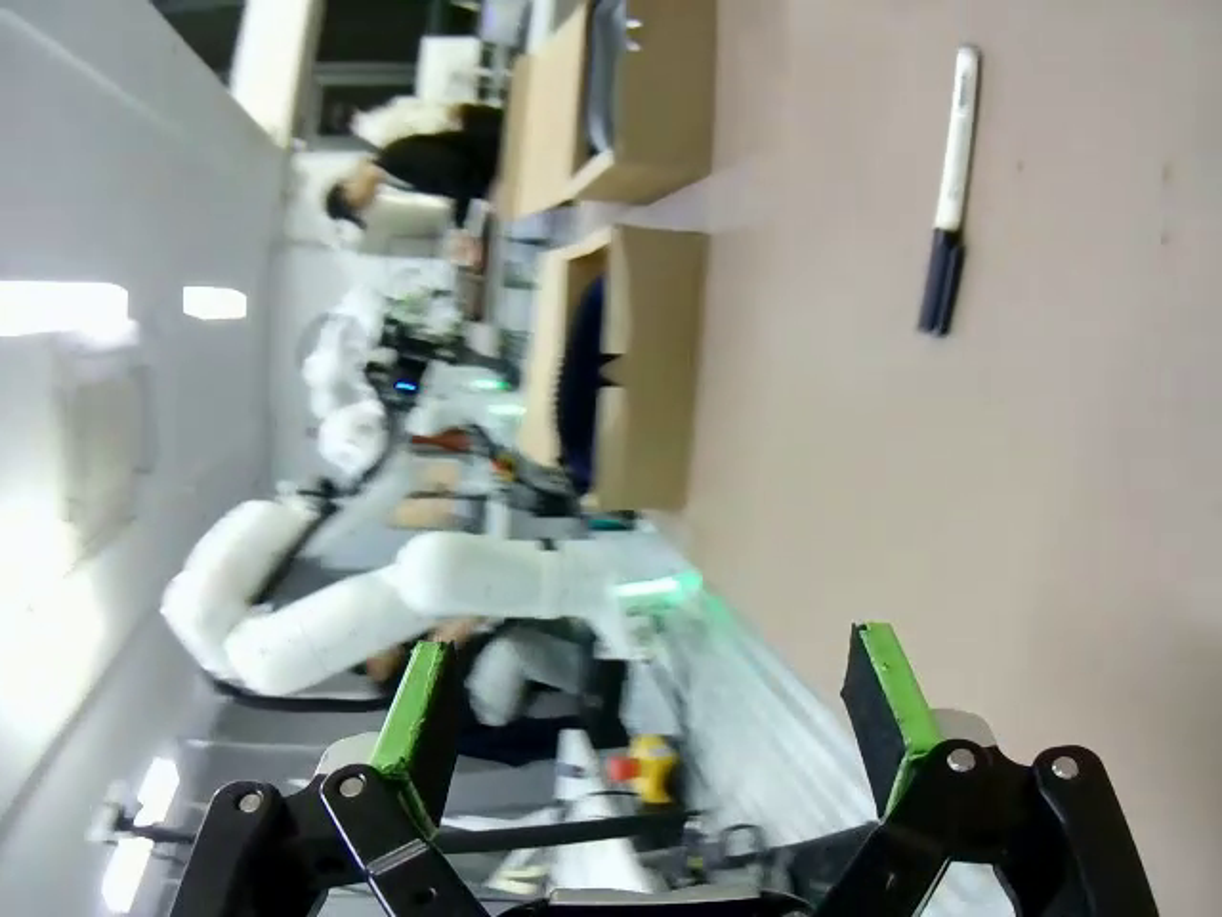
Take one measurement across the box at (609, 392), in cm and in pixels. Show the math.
Real span ≈ 23.3 cm
Edge pixels: (599, 506), (625, 228)
Span in the image = √((625 − 599)² + (506 − 228)²) = 279 px
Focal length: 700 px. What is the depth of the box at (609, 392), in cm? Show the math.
Depth = focal length × real span ÷ span in the image = 700 × 23.3 ÷ 279 = 58.5 cm
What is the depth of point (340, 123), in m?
4.83
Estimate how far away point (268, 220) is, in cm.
448.6
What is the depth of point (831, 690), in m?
0.38
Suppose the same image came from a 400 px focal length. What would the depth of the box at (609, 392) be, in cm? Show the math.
Depth = focal length × real span ÷ span in the image = 400 × 23.3 ÷ 279 = 33.4 cm
